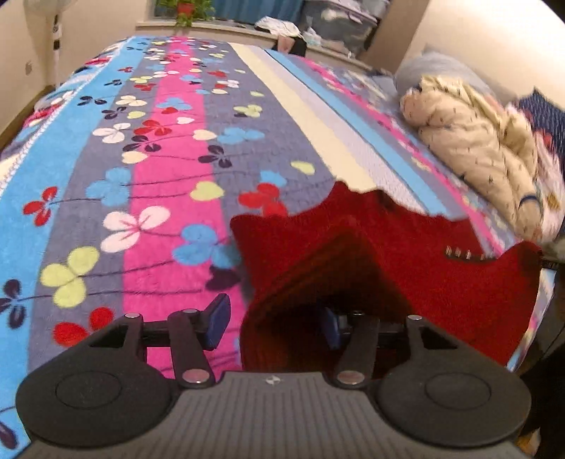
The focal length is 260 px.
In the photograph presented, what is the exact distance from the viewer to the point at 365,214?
336mm

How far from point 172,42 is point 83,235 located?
3.809 ft

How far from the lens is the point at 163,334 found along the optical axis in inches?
3.38

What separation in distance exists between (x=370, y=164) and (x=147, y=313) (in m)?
0.506

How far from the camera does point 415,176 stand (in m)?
0.591

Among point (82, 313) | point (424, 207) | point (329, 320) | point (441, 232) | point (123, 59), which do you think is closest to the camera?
point (329, 320)

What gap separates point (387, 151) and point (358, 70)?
1796 millimetres

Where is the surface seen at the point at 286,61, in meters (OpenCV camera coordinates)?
(0.058, -0.869, 1.099)

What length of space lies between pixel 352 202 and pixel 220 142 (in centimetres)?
23.5

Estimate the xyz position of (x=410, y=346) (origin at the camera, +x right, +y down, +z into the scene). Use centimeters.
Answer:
(4.2, 3.4, 6.9)

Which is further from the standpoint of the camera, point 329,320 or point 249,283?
point 249,283

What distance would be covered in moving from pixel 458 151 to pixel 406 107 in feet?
1.005

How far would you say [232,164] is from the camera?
1.243ft

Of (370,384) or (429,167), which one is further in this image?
(429,167)

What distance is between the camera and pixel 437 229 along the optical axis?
0.367 metres

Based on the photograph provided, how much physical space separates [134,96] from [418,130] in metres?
1.044

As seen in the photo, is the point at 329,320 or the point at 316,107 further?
the point at 316,107

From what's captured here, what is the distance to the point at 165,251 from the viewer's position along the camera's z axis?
9.71 inches

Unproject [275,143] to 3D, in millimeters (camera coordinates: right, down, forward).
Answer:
(1, -169, 460)

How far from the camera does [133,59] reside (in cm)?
65.3

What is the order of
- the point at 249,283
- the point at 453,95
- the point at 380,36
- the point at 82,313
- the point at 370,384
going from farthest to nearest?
the point at 380,36, the point at 453,95, the point at 249,283, the point at 82,313, the point at 370,384

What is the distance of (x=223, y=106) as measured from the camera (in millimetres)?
516

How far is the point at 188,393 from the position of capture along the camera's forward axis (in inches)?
2.06
